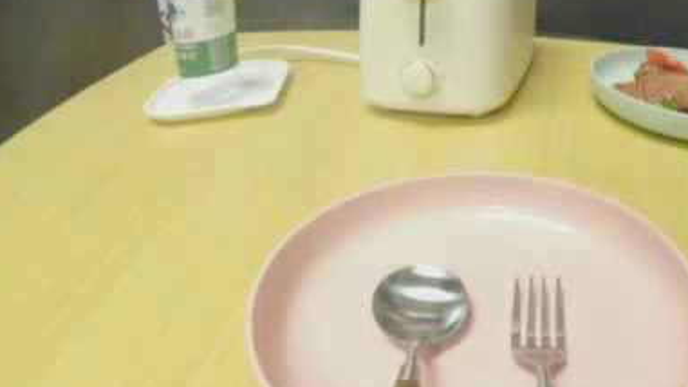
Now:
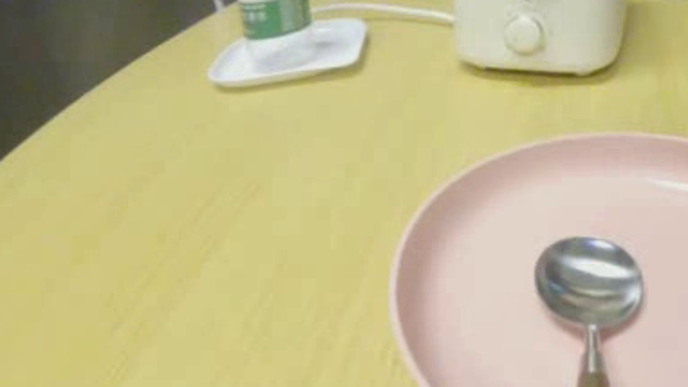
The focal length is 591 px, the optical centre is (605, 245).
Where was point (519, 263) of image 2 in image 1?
[367, 287]
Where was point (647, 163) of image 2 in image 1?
[502, 198]
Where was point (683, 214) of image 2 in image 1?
[528, 244]
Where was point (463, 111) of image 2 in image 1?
[362, 148]
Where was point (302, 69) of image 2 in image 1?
[227, 106]
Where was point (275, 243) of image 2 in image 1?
[180, 263]
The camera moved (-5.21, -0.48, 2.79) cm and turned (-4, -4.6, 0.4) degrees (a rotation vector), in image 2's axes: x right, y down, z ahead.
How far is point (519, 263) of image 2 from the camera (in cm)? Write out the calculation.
In image 1: (367, 287)
Lens distortion: too large to triangulate
Depth by eye ~ 24.2 cm
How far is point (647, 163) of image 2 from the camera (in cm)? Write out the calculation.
In image 1: (502, 198)
Lens distortion: too large to triangulate
Depth by eye ~ 29.2 cm
